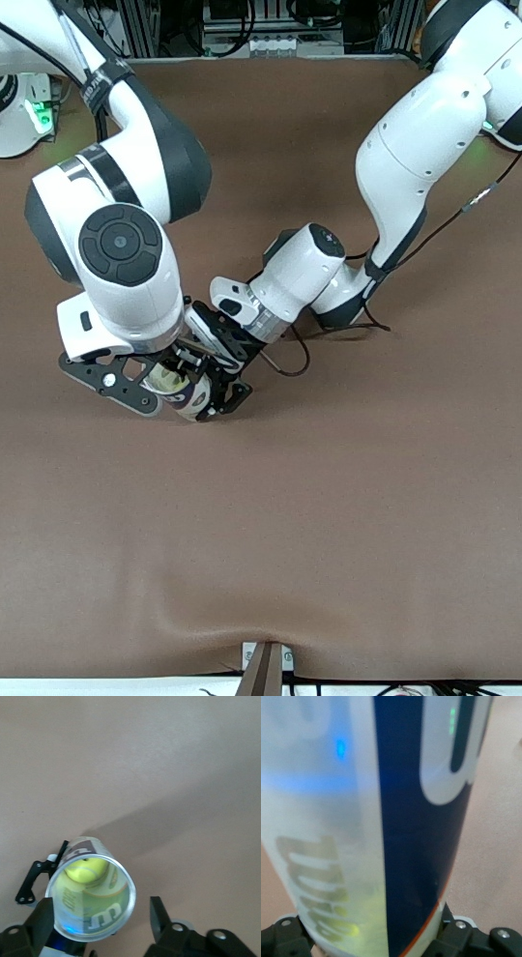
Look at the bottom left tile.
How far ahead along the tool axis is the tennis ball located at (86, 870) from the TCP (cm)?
About 14.5cm along the axis.
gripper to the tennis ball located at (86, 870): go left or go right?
Left, that's it.
